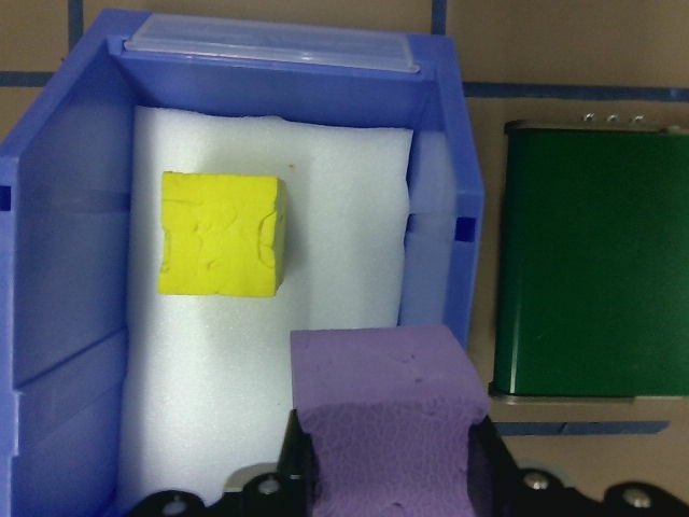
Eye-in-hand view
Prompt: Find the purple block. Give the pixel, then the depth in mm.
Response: [383, 397], 137 mm

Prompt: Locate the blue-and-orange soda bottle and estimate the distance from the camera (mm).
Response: blue-and-orange soda bottle not found

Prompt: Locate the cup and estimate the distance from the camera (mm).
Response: not in frame

